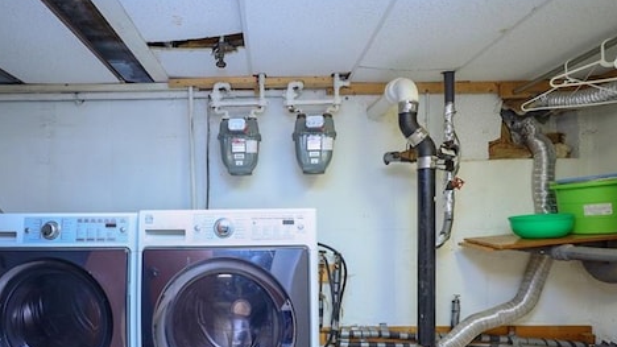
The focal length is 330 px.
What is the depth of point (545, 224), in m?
1.774
